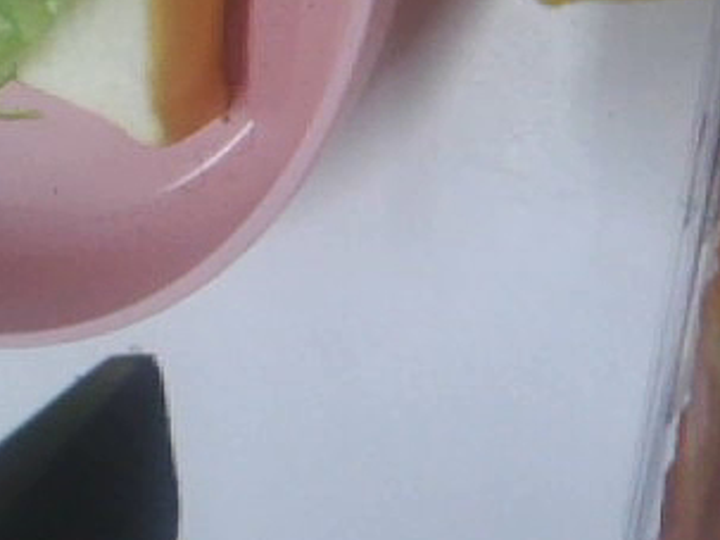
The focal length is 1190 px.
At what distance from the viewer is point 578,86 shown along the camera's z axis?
18.9 cm

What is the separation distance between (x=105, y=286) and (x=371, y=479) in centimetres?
6.7

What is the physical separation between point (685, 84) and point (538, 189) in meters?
0.033

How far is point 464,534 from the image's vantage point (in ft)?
0.797

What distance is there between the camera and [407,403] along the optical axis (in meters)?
0.234

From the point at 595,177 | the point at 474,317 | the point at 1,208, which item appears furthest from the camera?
the point at 1,208

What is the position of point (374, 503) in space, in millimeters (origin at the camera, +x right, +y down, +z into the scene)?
(3, 46, 249)

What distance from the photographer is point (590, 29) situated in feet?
0.602

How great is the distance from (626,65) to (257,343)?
3.85 inches

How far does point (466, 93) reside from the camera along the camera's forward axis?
19.8cm

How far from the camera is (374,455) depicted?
24.4cm

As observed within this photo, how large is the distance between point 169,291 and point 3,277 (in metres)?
0.047

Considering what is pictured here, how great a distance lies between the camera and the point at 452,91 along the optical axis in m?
0.199

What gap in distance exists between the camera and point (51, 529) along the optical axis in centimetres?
10.0

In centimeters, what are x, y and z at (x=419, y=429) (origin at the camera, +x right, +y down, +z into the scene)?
(1.2, 3.0, 23.6)

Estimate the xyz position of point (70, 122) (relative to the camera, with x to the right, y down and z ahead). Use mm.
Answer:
(-54, -28, 231)

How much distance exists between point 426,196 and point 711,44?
0.059m

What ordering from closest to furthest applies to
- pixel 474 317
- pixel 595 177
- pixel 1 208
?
pixel 595 177, pixel 474 317, pixel 1 208

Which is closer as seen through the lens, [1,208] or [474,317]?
[474,317]

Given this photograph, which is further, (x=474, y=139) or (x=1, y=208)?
(x=1, y=208)

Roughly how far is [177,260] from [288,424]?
56 millimetres

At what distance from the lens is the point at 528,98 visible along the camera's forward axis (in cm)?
19.4
